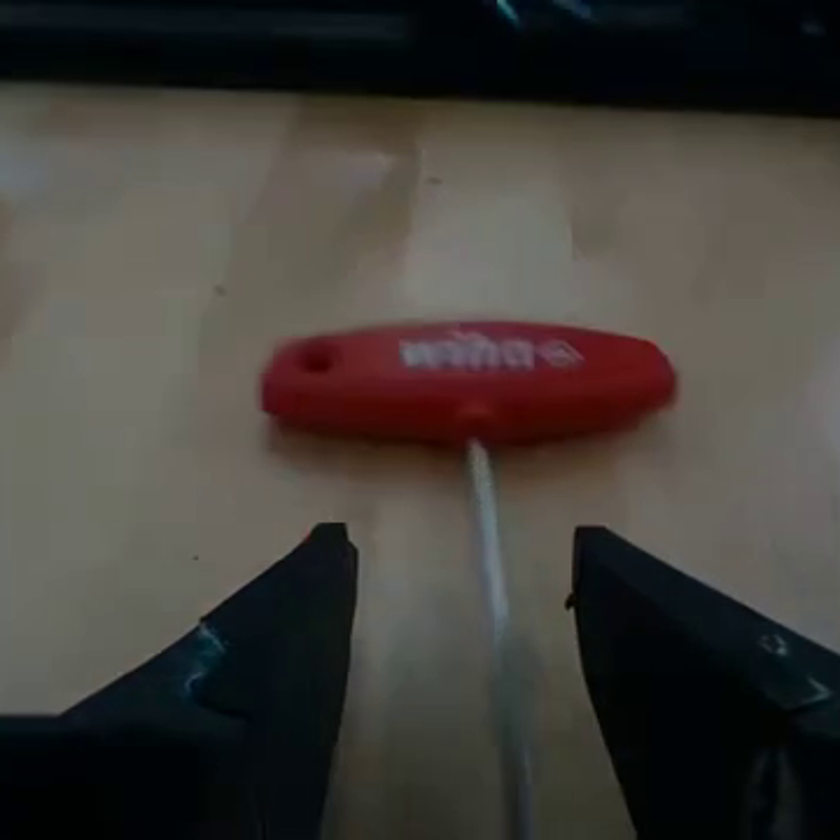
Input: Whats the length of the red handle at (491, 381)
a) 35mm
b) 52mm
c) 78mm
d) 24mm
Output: c)
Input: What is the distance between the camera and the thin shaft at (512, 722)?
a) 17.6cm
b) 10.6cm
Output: b)
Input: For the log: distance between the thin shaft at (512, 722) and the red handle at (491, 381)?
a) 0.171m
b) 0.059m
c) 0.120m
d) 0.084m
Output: b)
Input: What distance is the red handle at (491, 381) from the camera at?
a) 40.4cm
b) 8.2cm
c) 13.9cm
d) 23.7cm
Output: c)
